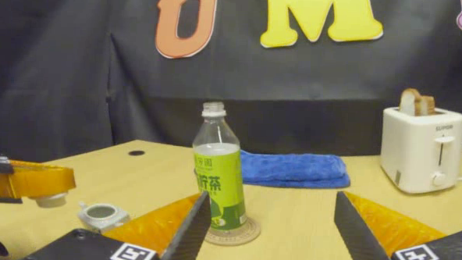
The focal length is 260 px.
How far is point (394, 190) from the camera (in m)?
0.419
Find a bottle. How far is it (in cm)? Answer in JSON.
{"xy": [215, 143], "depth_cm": 29.1}
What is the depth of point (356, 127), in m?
0.695
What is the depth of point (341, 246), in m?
0.267
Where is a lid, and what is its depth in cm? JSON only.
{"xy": [212, 108], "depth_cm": 31.0}
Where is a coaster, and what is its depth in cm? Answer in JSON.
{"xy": [236, 236], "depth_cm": 29.3}
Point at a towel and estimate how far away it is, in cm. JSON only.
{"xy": [326, 174], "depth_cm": 49.3}
